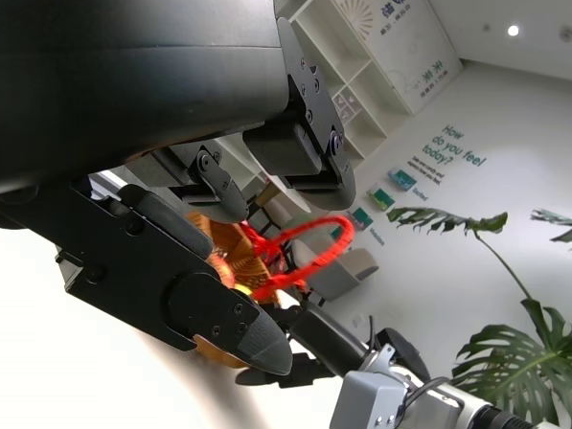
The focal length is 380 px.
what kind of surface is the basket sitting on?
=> it's on a plain, bright white surface.
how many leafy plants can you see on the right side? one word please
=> one
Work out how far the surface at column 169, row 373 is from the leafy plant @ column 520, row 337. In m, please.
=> 1.52
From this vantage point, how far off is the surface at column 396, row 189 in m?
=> 3.62
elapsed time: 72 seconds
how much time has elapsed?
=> 72 seconds
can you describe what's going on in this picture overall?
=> black gripper fingers fill the left side, close to a woven orange-brown basket with a bright red loop on it. another robot arm with grey and black parts reaches in from the lower right. the room behind is tilted, with white shelves, a wall with writing on it and a big green plant.
